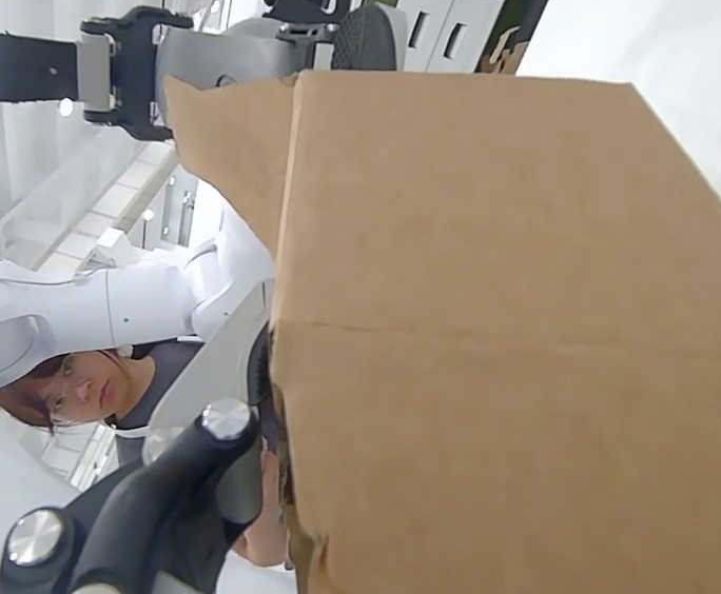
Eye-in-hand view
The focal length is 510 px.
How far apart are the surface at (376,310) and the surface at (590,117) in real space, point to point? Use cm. 7.1 centimeters
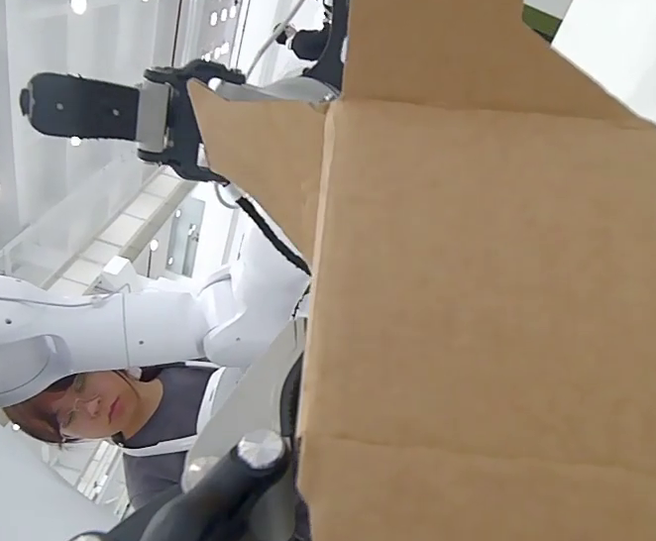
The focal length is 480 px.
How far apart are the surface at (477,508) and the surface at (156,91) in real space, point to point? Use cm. 18.2 centimeters
